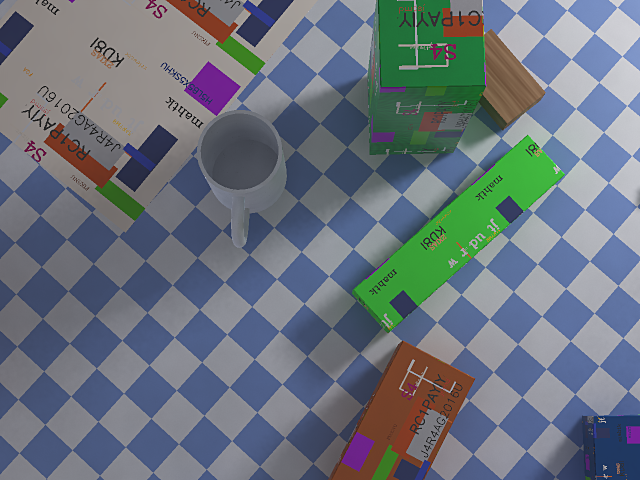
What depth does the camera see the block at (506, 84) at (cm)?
98.1 centimeters
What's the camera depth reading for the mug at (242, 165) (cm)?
99.6 centimeters
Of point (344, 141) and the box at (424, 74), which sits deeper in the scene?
Point (344, 141)
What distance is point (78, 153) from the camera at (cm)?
100.2 centimeters
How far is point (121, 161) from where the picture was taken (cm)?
100.1 centimeters
